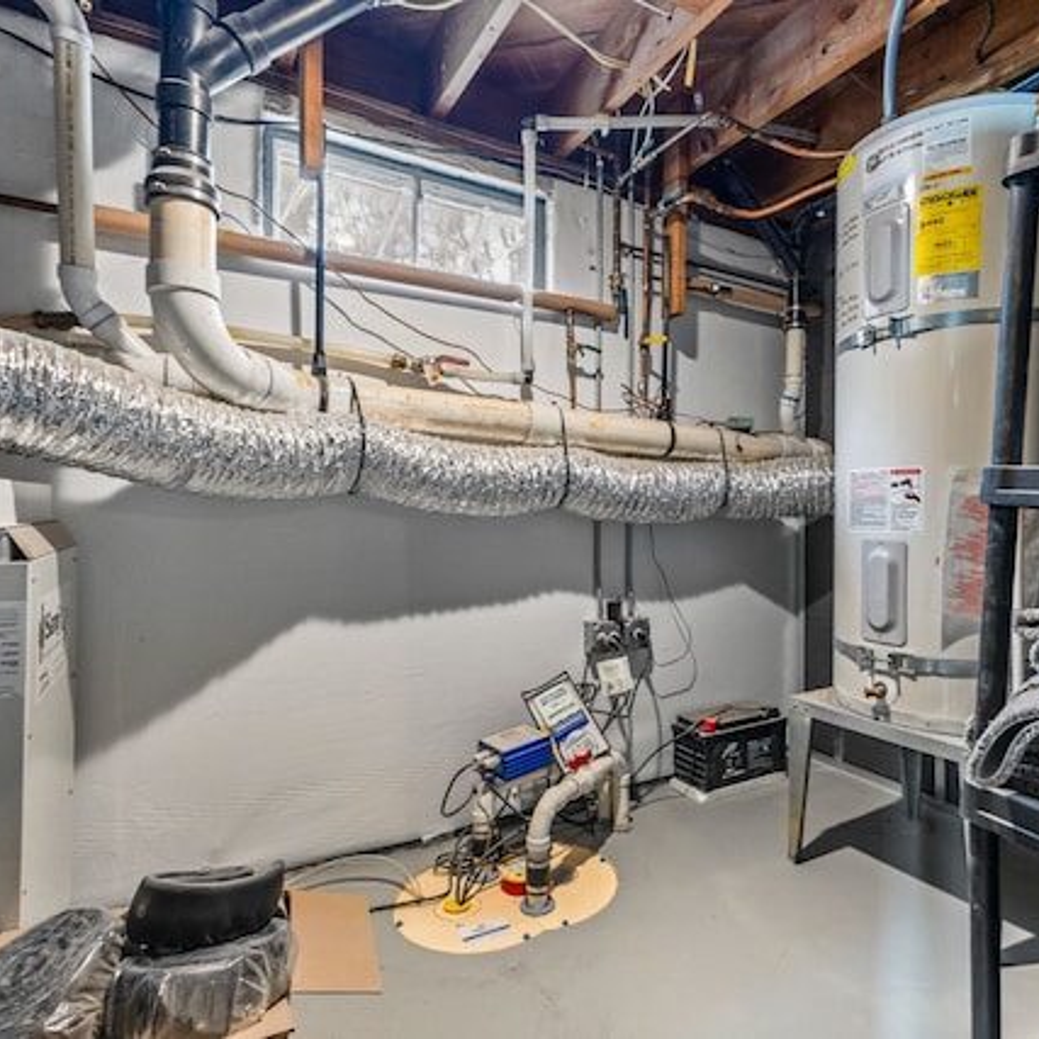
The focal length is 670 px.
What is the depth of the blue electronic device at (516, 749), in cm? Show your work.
Edges: (483, 764), (550, 743)
Real span ~ 22.2 cm
Apparent span = sqrt((550 - 483)**2 + (764 - 743)**2) = 70 px
Depth = focal length * real span / apparent span = 670 * 22.2 / 70 = 212.5 cm
